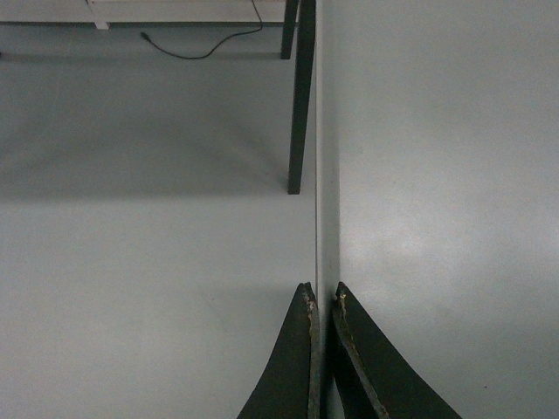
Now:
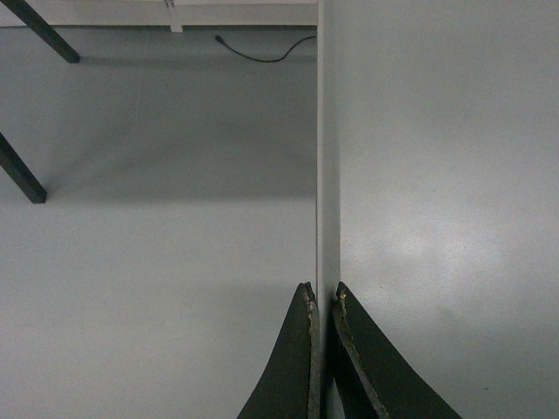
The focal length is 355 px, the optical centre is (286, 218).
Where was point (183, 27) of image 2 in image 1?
[108, 24]
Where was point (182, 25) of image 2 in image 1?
[107, 22]
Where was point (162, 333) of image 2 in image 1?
[54, 332]
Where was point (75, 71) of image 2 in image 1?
out of view
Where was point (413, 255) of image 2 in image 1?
moved
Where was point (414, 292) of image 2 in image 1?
moved
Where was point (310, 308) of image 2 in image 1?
on the gripper
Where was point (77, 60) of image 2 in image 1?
out of view
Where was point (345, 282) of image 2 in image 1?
on the gripper
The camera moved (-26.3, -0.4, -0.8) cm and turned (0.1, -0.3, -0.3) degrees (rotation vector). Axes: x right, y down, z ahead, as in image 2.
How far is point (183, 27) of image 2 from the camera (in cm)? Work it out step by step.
Match in image 1: (108, 24)
Lens distortion: small
Corrected for the turn = (108, 24) rotated by (-0.1, 0.3, 0.3) degrees = (111, 24)
Shift in x = 111 − 183 = -72 px
Pixels from centre = 111 − 286 = -175 px
Depth = (focal length × move right − pixels from centre × move ahead) / shift = (355 × (-26.3) − (-175) × (-0.8)) / (-72) = (-9336.5 − 140) / (-72) = -9476.5 / (-72) = 131.6 cm
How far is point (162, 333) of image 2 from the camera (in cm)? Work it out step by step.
Match in image 1: (54, 332)
Lens distortion: small
Corrected for the turn = (54, 332) rotated by (-0.1, 0.3, 0.3) degrees = (56, 331)
Shift in x = 56 − 162 = -106 px
Pixels from centre = 56 − 286 = -230 px
Depth = (focal length × move right − pixels from centre × move ahead) / shift = (355 × (-26.3) − (-230) × (-0.8)) / (-106) = (-9336.5 − 184) / (-106) = -9520.5 / (-106) = 89.8 cm
